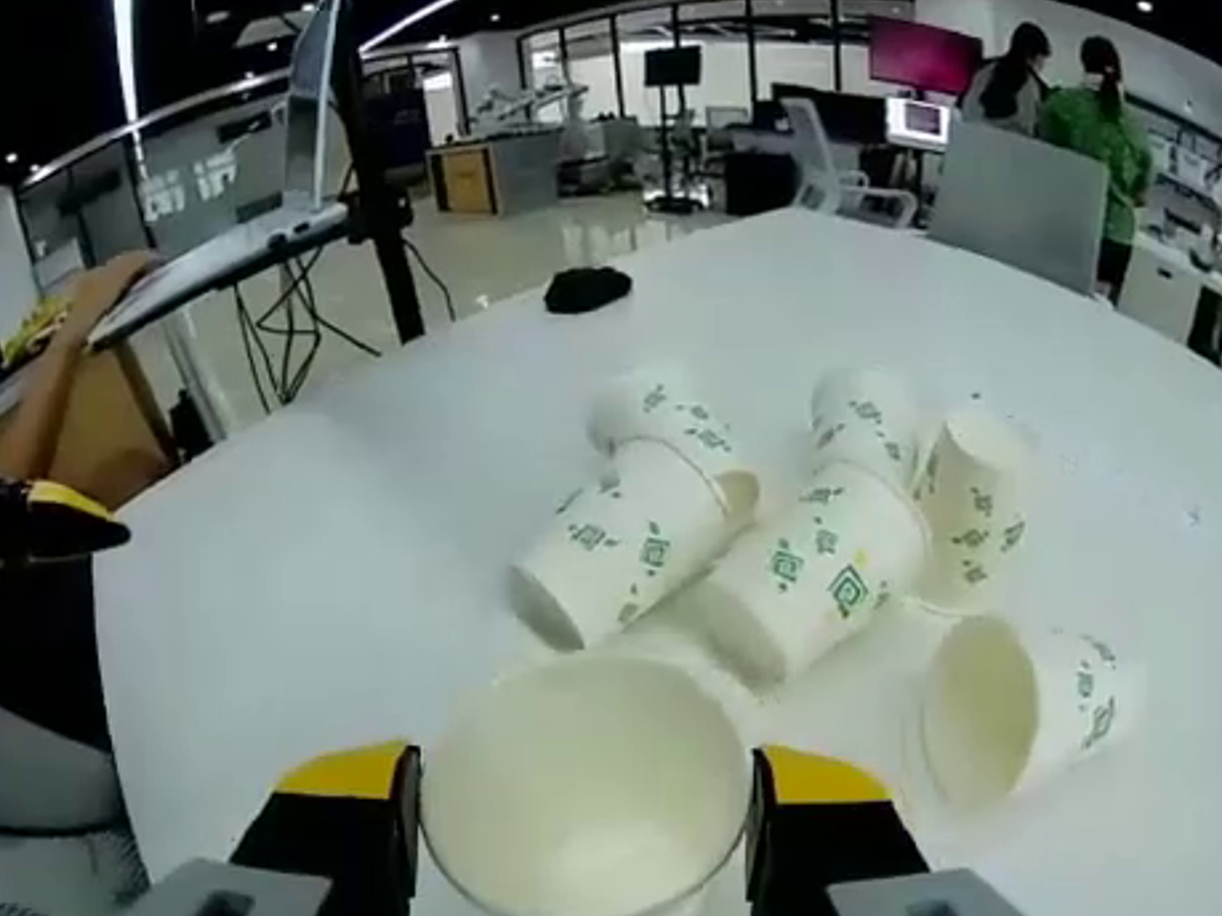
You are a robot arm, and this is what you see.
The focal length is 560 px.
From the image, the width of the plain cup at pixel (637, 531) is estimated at 5.6 cm.
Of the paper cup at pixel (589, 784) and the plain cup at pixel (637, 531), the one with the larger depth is the plain cup.
